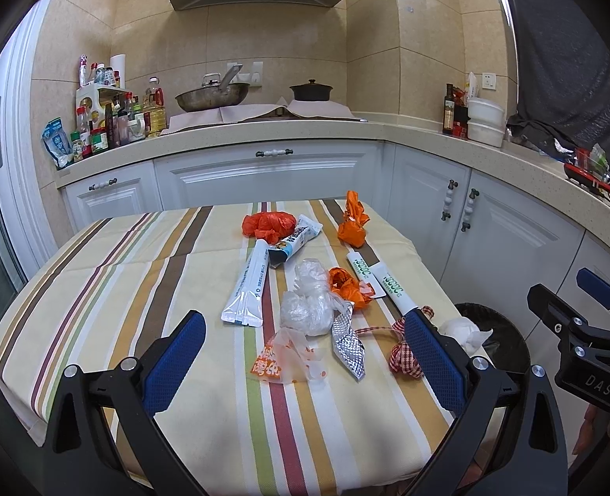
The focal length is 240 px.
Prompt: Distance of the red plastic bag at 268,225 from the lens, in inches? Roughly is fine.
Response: The camera is 15 inches from the red plastic bag at 268,225.

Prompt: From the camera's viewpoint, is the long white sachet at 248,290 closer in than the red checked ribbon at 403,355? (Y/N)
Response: N.

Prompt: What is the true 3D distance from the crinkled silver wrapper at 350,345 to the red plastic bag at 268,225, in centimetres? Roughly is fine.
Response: approx 23 centimetres

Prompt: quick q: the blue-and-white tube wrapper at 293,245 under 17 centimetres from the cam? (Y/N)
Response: N.

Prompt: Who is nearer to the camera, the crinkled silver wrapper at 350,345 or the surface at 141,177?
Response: The crinkled silver wrapper at 350,345 sits closer.

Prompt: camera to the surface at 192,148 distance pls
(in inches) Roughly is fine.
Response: Maybe 24 inches.

